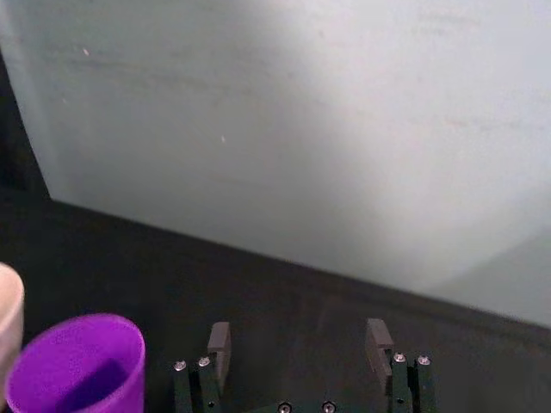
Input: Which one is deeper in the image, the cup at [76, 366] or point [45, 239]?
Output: point [45, 239]
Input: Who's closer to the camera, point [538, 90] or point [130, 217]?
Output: point [538, 90]
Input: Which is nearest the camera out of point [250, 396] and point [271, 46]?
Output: point [250, 396]
